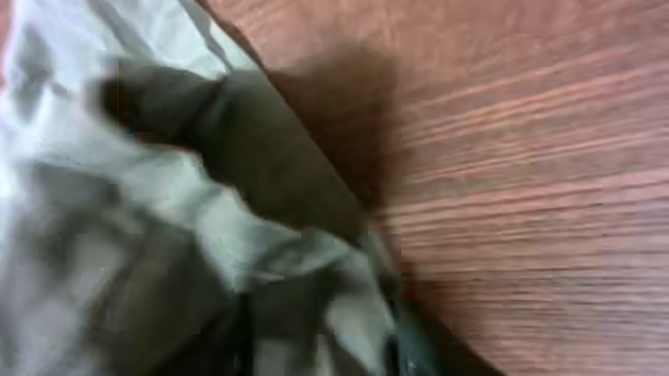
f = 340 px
- distance from camera to the spot at (x=462, y=335)? Use inches.
- The camera sees the spot at (x=462, y=335) at a depth of 3.9 inches.
- For my depth test, please say which of the spot at (x=433, y=67) and the spot at (x=229, y=193) is the farther object.
- Measured from the camera, the farther of the spot at (x=433, y=67) and the spot at (x=229, y=193) is the spot at (x=229, y=193).
- closer one? the spot at (x=286, y=63) / the spot at (x=556, y=169)
- Between the spot at (x=286, y=63) and the spot at (x=556, y=169), the one closer to the camera is the spot at (x=556, y=169).
- How far away from the viewer does the spot at (x=202, y=37) sit? Use inches.
- The distance between the lens and the spot at (x=202, y=37) is 4.7 inches.
- What is the true 3D distance from the spot at (x=462, y=335) to the spot at (x=433, y=67)? Use inches.
- The spot at (x=433, y=67) lies at a distance from the spot at (x=462, y=335) of about 3.1 inches.
- What's the depth of the spot at (x=253, y=25) in this frame? Use inches.
- The distance from the camera to the spot at (x=253, y=25) is 4.6 inches.
- Give me the direct distance from the spot at (x=229, y=193) to the spot at (x=202, y=37). Use inches.
- Going straight from the spot at (x=229, y=193) to the spot at (x=202, y=37) covers 2.2 inches.
